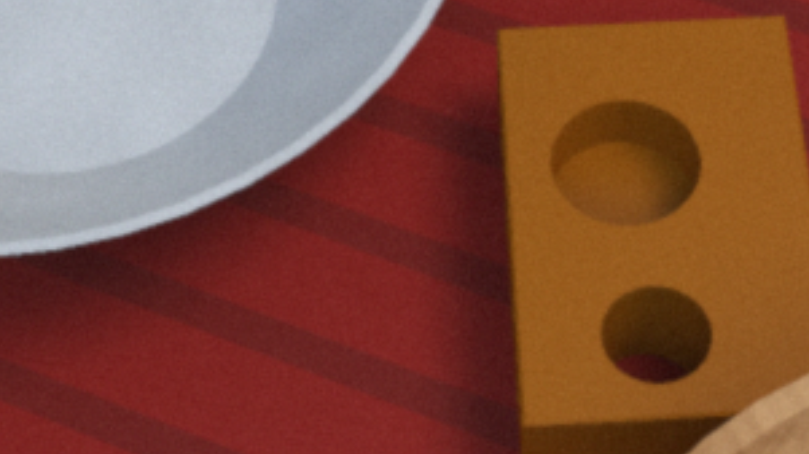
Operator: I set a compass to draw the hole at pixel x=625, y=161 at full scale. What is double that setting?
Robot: 23mm
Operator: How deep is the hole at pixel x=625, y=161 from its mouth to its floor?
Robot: 11mm
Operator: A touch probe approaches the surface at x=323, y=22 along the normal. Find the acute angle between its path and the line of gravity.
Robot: 44°
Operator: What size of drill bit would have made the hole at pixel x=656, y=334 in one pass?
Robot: 16mm
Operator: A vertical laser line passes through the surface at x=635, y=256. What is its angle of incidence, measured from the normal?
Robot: 0°
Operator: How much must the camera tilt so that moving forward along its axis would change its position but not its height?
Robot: 58°
